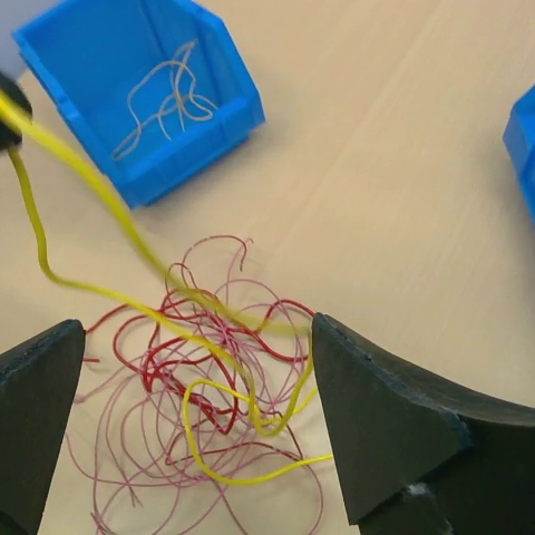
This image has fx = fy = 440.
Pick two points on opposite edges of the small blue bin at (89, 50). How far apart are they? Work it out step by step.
True size ≈ 15.1 cm
Edge pixels: (69, 127), (223, 24)
Apparent size = sqrt((223 - 69)^2 + (127 - 24)^2) = 185 px
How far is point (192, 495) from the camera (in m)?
0.287
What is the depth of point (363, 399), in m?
0.099
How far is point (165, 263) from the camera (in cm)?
38.9
